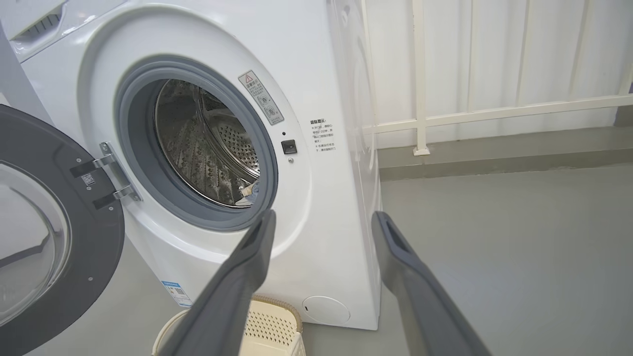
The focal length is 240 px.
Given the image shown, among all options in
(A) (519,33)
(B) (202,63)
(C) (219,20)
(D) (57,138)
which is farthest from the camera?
(A) (519,33)

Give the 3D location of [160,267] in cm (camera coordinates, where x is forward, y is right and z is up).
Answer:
(59.0, -38.6, -22.6)

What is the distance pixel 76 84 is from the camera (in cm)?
38.5

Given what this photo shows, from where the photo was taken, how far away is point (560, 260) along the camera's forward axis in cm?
56.7

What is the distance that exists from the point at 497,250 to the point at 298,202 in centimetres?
59.6

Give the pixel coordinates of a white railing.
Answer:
[494,111]

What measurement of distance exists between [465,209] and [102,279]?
1.011m

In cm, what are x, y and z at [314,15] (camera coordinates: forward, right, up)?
(26.3, -0.1, 17.9)

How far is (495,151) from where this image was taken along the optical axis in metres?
0.977

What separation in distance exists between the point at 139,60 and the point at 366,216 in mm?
435

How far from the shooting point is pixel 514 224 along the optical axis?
0.713 metres

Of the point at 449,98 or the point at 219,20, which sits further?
the point at 449,98

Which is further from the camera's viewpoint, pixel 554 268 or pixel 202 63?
pixel 554 268

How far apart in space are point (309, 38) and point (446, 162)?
35.21 inches

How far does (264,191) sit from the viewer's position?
41.1cm

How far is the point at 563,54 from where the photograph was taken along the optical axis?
817 mm

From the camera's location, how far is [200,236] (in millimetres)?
518

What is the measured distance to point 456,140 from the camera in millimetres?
1102
